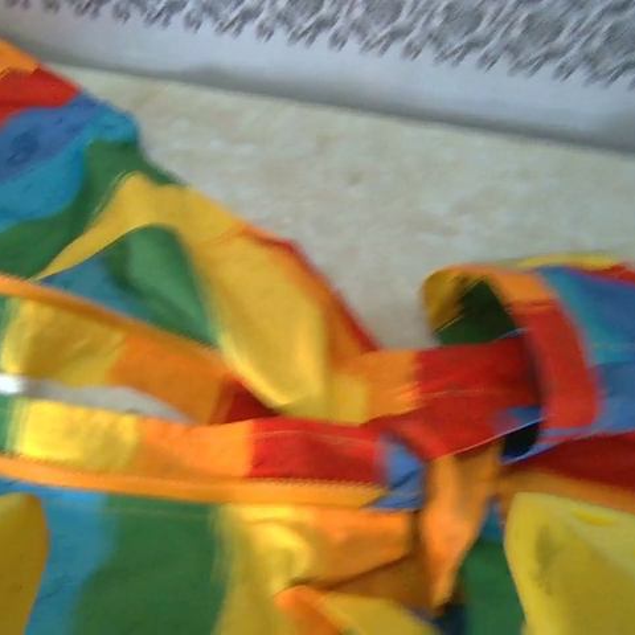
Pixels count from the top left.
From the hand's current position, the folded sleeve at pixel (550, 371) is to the right.
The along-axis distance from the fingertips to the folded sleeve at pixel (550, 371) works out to 9.8 cm.
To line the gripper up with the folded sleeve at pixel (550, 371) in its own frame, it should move 10.4 cm right and 2.8 cm down.
